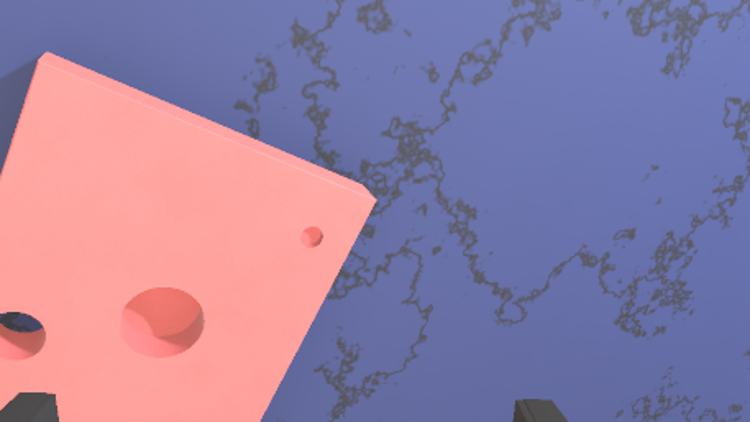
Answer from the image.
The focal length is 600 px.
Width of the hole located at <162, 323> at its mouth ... 0.03 metres
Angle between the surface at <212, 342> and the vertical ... 90 degrees
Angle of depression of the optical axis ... 61 degrees
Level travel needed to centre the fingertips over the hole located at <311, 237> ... 0.03 metres
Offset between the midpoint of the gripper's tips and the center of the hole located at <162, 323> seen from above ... 0.05 metres
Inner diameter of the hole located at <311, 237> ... 0.01 metres
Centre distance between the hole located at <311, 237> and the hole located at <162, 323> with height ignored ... 0.07 metres
